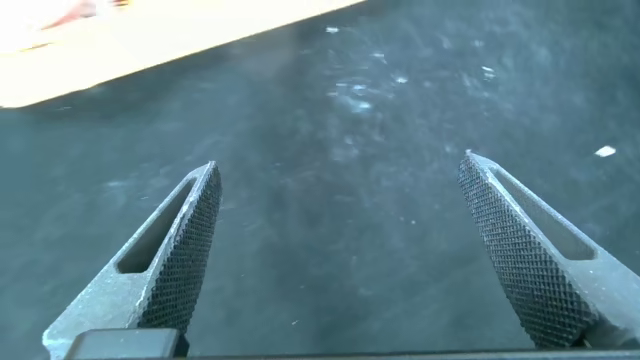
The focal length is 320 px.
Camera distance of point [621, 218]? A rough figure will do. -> 324 millimeters.
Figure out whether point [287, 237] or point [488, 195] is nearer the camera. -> Point [488, 195].
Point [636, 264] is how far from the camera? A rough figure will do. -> 314 millimeters.
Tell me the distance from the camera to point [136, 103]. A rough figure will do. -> 299 millimeters.
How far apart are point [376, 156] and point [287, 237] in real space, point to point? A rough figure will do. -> 115 millimeters.
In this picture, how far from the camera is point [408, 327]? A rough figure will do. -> 277 millimeters.
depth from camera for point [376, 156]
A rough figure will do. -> 312 millimeters.
